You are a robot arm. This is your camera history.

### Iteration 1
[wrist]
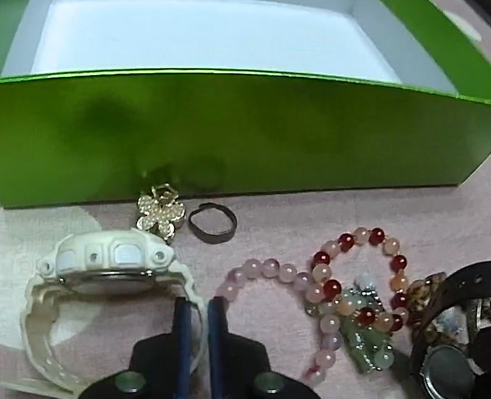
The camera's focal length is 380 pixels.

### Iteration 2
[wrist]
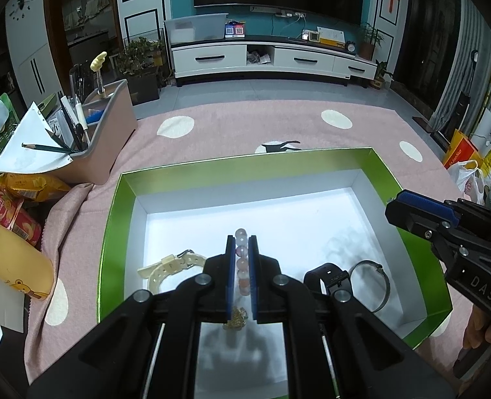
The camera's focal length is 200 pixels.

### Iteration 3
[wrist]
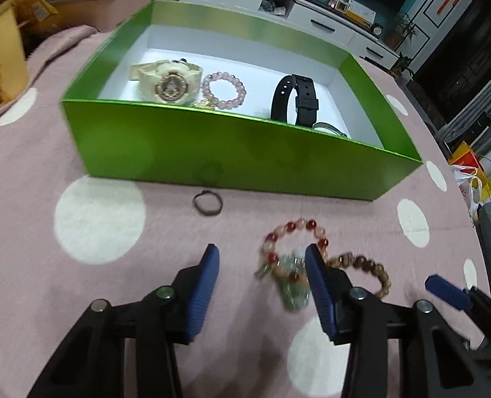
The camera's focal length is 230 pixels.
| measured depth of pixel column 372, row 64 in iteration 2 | 1411 mm |
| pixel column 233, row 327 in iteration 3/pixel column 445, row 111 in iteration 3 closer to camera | Pixel column 233, row 327 in iteration 3 |
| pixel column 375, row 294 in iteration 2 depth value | 163 mm |
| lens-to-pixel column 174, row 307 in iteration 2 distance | 62 mm |
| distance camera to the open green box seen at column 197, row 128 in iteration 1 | 135 mm |
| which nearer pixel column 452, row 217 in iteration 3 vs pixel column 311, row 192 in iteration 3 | Pixel column 311, row 192 in iteration 3 |
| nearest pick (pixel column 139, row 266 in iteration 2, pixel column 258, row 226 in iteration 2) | Pixel column 139, row 266 in iteration 2 |
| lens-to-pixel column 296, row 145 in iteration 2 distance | 303 mm |
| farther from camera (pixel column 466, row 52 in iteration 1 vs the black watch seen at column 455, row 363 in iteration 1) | Pixel column 466, row 52 in iteration 1 |
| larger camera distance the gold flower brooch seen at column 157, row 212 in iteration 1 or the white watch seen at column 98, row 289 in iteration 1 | The gold flower brooch |
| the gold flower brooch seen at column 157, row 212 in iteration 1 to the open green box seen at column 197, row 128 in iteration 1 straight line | 41 mm |
